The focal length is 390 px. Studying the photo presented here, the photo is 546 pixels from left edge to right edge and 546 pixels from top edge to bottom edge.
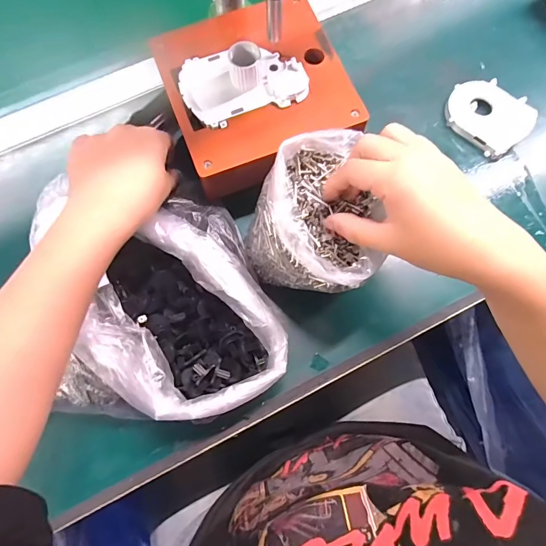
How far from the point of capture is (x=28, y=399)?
0.738ft

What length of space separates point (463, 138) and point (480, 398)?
1.082ft

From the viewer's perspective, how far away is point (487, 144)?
1.268 ft

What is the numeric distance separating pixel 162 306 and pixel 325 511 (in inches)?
7.77

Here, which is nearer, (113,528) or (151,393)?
(151,393)

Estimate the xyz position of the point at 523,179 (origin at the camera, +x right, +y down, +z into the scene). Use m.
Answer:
(0.245, -0.092, 0.383)

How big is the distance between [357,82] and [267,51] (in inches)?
5.19

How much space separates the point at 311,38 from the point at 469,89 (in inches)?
6.99

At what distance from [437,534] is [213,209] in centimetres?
27.1

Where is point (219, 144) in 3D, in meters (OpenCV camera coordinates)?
(-0.044, -0.106, 0.321)

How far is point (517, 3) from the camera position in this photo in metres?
0.44

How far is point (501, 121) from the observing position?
38.9cm

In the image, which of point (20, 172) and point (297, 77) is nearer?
point (297, 77)

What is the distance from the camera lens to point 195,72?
1.080 ft

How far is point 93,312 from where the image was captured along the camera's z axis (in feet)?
0.97

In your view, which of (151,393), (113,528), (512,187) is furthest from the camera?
(113,528)

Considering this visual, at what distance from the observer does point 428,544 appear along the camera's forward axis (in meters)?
0.20

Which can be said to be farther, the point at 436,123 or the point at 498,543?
the point at 436,123

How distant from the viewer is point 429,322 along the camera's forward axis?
34.7 centimetres

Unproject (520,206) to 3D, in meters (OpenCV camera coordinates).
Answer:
(0.240, -0.064, 0.378)

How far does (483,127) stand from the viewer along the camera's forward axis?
391 millimetres

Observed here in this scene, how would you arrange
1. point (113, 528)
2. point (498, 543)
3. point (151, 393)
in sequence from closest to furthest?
point (498, 543)
point (151, 393)
point (113, 528)

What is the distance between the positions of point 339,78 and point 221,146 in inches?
4.59
